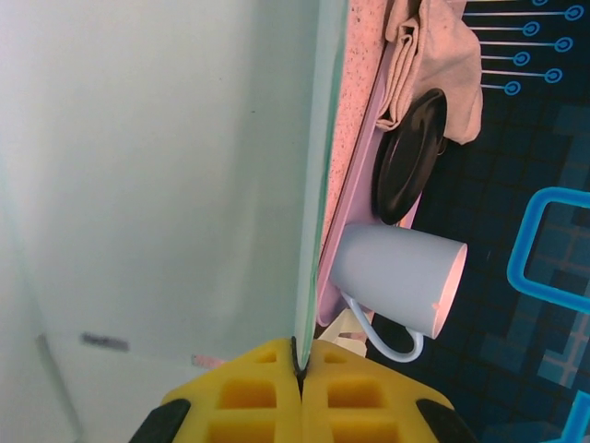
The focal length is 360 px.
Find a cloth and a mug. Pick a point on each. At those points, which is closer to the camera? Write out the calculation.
Cloth: at (437, 53), depth: about 33.0 cm
Mug: at (402, 272), depth: about 28.3 cm
Comparison: 28.3 < 33.0
Closer to the camera: mug
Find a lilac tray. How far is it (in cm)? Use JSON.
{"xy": [353, 209], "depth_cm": 34.5}
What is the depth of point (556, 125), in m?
0.427
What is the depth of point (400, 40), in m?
0.284
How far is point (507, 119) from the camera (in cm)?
45.3
